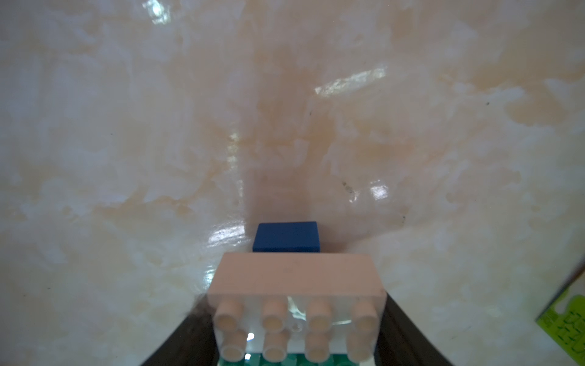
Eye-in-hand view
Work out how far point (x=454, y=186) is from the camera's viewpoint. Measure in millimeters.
around 105 millimeters
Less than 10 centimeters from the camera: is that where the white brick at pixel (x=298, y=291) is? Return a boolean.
true
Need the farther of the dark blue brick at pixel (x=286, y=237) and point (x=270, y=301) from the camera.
the dark blue brick at pixel (x=286, y=237)
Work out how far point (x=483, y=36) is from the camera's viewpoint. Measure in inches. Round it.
around 3 inches
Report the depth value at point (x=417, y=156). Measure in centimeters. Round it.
around 10 centimeters
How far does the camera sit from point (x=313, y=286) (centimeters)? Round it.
around 7 centimeters
